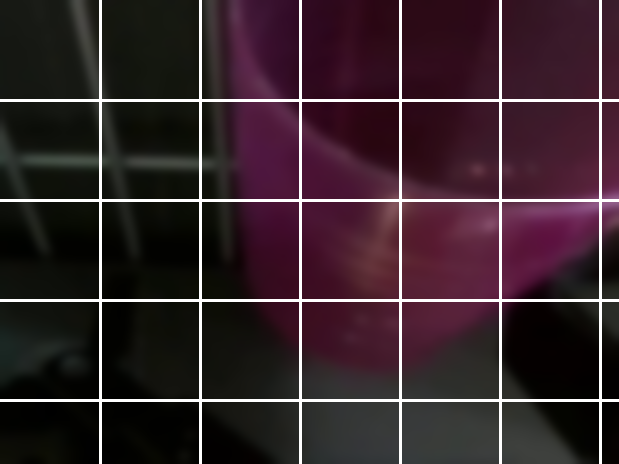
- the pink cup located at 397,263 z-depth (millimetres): 124
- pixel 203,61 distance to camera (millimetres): 183
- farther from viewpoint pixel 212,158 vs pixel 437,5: pixel 212,158
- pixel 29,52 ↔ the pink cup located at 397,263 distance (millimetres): 115
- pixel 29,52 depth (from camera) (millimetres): 180
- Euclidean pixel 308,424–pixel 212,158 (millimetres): 78
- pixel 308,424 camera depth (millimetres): 200
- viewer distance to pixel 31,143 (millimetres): 202
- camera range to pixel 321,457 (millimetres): 193
